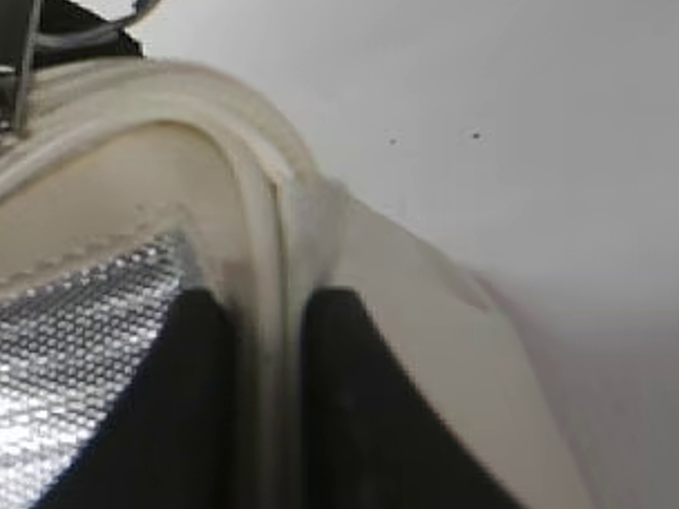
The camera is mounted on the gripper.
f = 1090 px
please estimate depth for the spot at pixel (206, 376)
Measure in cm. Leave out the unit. 9.8
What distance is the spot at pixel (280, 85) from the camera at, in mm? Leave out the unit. 266
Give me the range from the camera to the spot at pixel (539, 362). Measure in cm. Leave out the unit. 23.1
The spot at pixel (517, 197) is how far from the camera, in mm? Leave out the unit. 239
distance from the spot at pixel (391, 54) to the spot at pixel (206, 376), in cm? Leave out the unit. 17.0
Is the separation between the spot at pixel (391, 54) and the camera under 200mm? Nope
